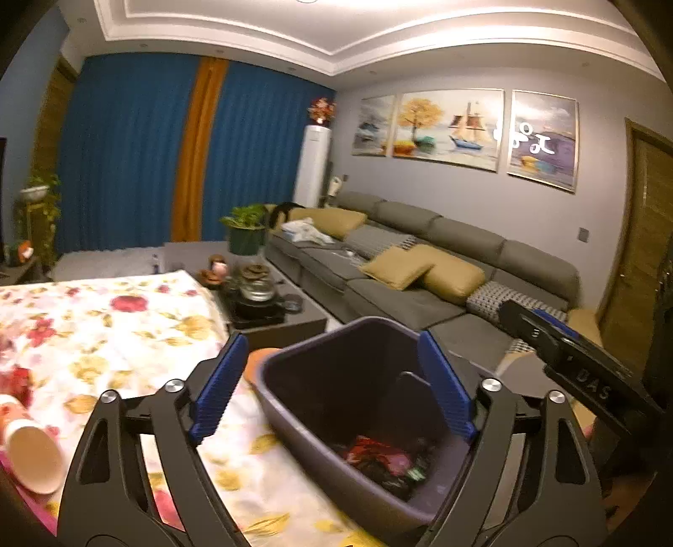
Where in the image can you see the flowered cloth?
(105, 328)

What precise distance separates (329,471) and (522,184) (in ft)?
7.12

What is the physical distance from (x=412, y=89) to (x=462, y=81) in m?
0.62

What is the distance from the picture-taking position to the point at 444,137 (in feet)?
6.62

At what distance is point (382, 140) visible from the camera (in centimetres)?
262.7

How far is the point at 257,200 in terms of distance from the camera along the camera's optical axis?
10.375 ft

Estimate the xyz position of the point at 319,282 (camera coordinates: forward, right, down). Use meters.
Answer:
(1.958, -0.107, 0.107)

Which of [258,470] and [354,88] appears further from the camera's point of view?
[354,88]

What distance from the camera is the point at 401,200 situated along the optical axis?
8.214ft

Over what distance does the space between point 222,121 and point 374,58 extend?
190.9cm

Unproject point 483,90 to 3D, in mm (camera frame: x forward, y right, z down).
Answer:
(1592, 1345, -1601)

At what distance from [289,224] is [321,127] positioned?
4.943ft

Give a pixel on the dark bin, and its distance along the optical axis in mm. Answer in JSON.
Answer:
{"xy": [295, 404], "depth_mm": 279}

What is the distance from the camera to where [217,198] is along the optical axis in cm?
284.7

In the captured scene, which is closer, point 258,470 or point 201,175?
point 258,470

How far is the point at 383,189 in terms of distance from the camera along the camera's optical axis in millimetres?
2684

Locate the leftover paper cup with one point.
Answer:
(32, 457)

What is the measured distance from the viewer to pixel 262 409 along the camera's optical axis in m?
0.22

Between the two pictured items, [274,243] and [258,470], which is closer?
[258,470]

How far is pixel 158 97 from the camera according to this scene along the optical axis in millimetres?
1926
